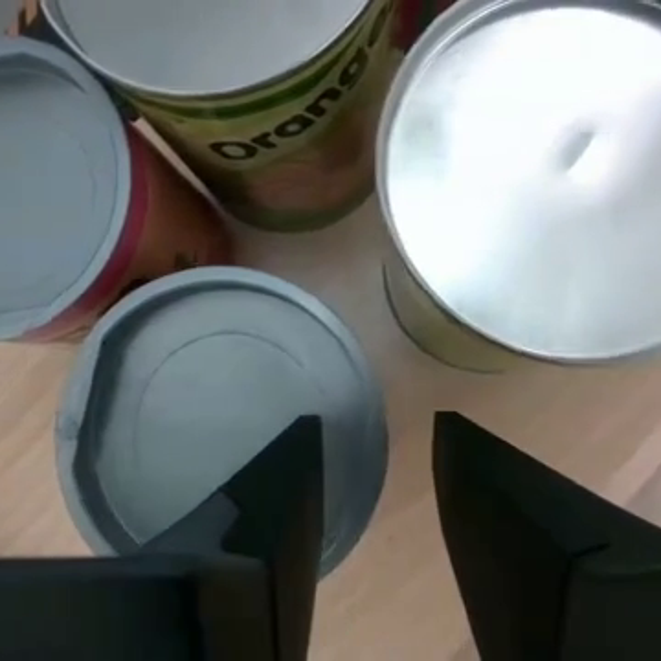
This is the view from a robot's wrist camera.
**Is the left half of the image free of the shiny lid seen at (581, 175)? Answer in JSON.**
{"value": "yes"}

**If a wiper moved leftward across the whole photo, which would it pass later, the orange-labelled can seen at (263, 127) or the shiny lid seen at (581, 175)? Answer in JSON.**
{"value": "the orange-labelled can"}

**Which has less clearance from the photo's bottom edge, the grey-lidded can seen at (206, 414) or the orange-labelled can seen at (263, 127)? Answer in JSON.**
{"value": "the grey-lidded can"}

